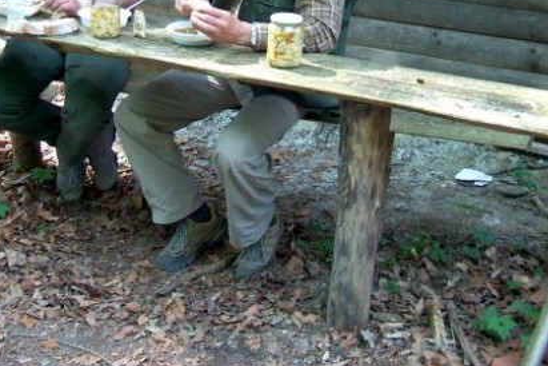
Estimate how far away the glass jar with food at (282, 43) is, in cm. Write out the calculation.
Edge pixels: (288, 12), (283, 68)
Actual span ≈ 21.5 cm
Apparent span = √((288 − 283)² + (68 − 12)²) = 56 px
Focal length ≈ 960 px
Depth = focal length × actual span ÷ apparent span = 960 × 21.5 ÷ 56 = 368.6 cm
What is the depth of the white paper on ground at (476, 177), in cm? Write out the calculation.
Edge pixels: (456, 173), (492, 180)
Actual span ≈ 20.6 cm
Apparent span = √((492 − 456)² + (180 − 173)²) = 37 px
Depth = focal length × actual span ÷ apparent span = 960 × 20.6 ÷ 37 = 534.5 cm
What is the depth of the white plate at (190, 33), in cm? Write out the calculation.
Edge pixels: (165, 36), (208, 37)
Actual span ≈ 17.9 cm
Apparent span = √((208 − 165)² + (37 − 36)²) = 43 px
Depth = focal length × actual span ÷ apparent span = 960 × 17.9 ÷ 43 = 399.6 cm
